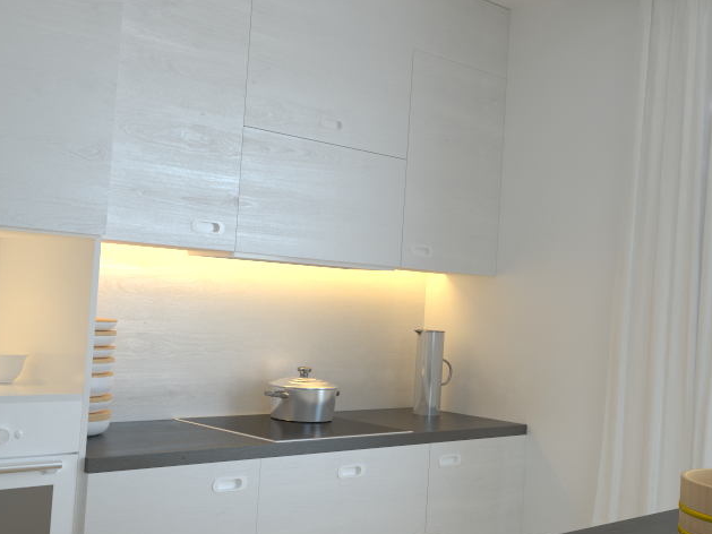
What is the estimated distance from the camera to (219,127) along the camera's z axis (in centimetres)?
322

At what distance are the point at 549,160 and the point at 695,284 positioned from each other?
2.81ft

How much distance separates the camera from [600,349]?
3.89 m

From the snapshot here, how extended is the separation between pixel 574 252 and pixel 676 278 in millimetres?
494

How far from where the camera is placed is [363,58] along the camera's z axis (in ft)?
12.1

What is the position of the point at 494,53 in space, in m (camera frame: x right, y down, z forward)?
(0.59, -0.90, 4.23)

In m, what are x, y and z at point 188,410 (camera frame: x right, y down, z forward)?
(-0.61, 0.52, 3.64)

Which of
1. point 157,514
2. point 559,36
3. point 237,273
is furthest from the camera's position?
point 559,36

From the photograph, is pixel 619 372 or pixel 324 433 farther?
pixel 619 372

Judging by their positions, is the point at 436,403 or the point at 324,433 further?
the point at 436,403

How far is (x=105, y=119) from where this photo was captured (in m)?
2.71

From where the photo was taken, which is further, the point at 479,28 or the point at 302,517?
the point at 479,28

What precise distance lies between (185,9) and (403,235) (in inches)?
48.7

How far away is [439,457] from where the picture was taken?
3722 mm

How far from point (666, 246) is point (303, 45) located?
1.49 metres

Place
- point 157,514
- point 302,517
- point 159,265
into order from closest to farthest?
1. point 157,514
2. point 302,517
3. point 159,265

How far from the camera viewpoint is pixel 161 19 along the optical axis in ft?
10.0

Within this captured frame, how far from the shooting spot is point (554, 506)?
399 cm

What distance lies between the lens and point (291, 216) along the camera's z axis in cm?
345

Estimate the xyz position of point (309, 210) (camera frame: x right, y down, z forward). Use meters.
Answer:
(-0.16, -0.20, 3.51)

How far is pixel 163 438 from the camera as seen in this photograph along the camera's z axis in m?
3.13

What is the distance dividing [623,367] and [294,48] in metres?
1.68

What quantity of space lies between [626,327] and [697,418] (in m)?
0.44
